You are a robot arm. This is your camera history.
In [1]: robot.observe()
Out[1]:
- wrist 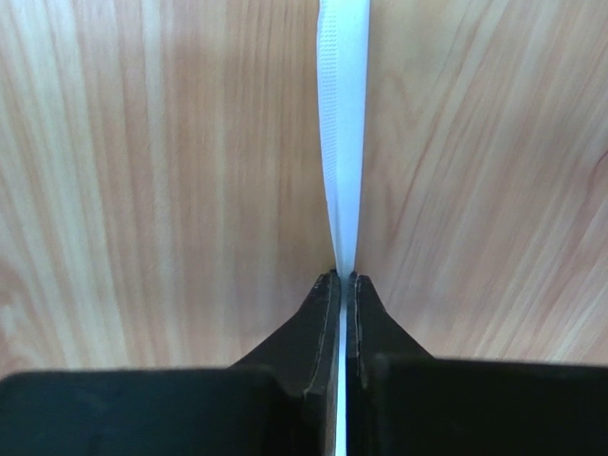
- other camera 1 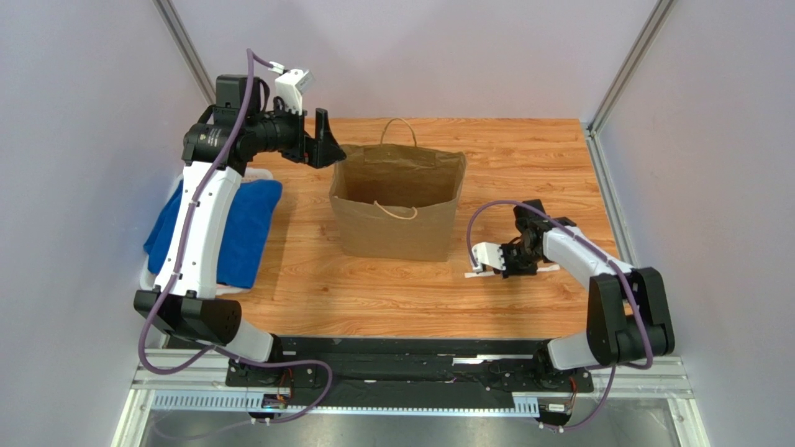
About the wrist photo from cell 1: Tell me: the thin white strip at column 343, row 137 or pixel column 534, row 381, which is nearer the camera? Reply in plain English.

The closer one is pixel column 534, row 381.

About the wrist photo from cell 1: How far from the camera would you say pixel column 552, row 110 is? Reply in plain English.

Close to 12.6 cm.

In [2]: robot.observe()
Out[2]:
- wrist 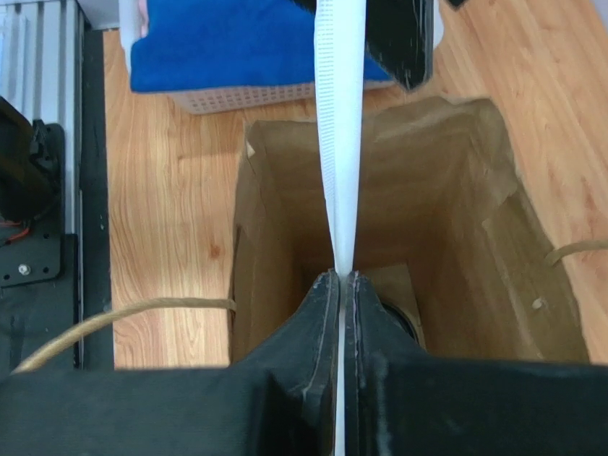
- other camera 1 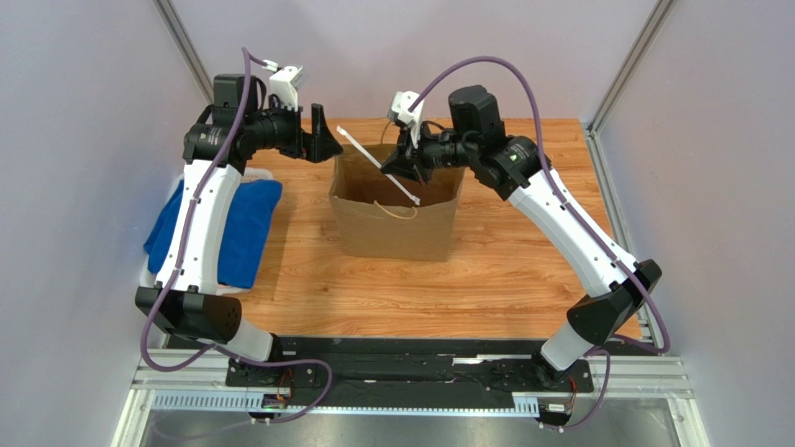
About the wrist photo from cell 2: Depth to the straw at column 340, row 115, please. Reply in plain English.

Estimated at 11.8 cm.

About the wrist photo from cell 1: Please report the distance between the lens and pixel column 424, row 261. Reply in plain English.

15.2 cm, roughly.

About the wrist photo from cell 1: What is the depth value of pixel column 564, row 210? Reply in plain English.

Somewhere near 14.6 cm.

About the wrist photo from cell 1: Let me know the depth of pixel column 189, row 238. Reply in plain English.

I'd estimate 13.8 cm.

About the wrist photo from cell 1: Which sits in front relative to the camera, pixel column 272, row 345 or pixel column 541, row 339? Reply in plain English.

Pixel column 272, row 345 is the nearer one.

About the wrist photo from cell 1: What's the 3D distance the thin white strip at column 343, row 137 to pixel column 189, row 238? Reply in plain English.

Looks like 5.3 cm.

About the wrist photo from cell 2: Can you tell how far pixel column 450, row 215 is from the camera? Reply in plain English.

About 33.7 cm from the camera.

